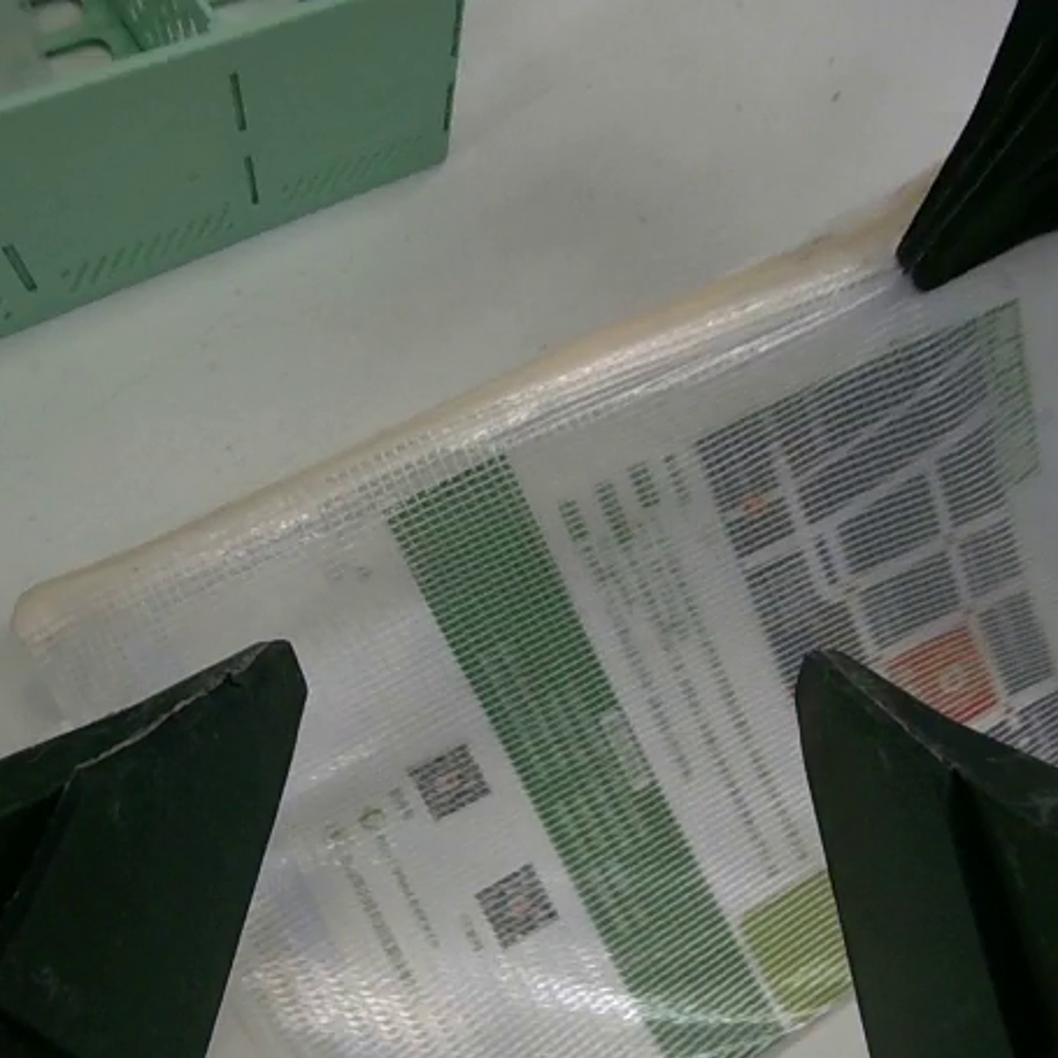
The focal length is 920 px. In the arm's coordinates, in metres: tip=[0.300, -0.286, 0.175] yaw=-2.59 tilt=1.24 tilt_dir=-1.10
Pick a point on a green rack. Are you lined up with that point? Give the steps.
Green rack: pixel (8, 210)
Spot straight below the gripper: (460, 778)
Error right in the image ≈ -0.144 m
Error up in the image ≈ 0.152 m
Image right, in the arm's axes = (cos(yaw), sin(yaw)) = (cos(-2.59), sin(-2.59)) = (-0.852, -0.524)
Image up, in the arm's axes = (-sin(yaw), cos(yaw)) = (0.524, -0.852)
Move = error right × image right + error up × image up = -0.144 × (-0.852, -0.524) + 0.152 × (0.524, -0.852) = (0.202, -0.054) m
Target = tip + move = (0.300, -0.286) + (0.202, -0.054) = (0.502, -0.340) m
Distance to move = √(0.202² + (-0.054)²) = 0.209 m
Lined up (within 0.02 m)? 0.209 ≥ 0.02, so no
